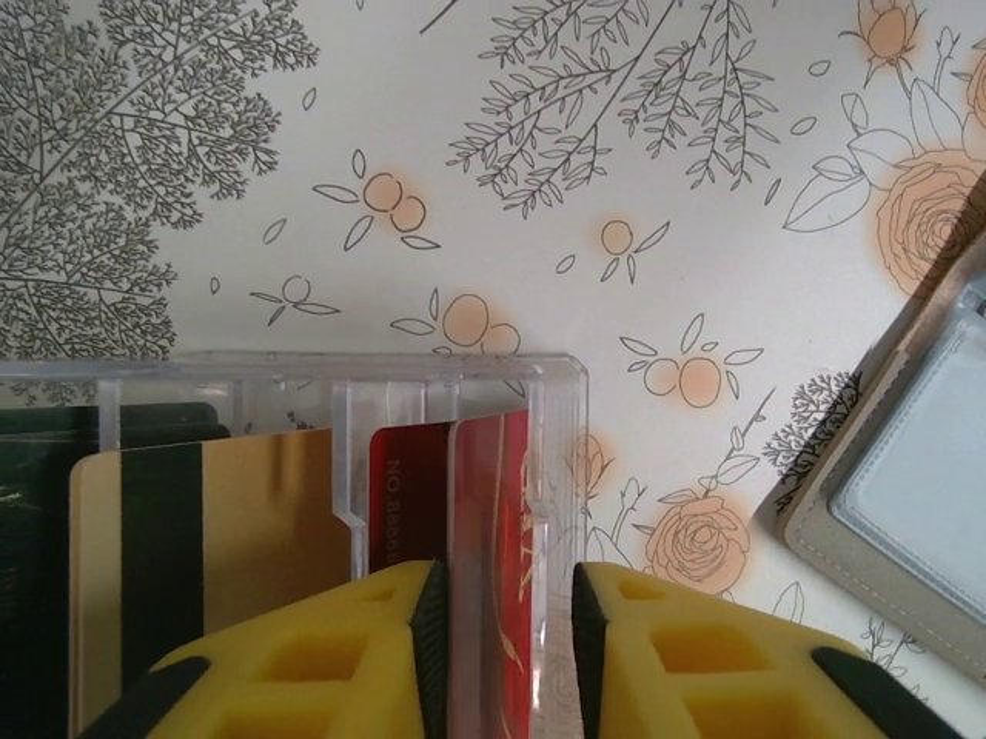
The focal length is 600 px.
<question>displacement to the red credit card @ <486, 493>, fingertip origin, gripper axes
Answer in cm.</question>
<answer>left: 0.4 cm, up: 1.0 cm and forward: 1.1 cm</answer>
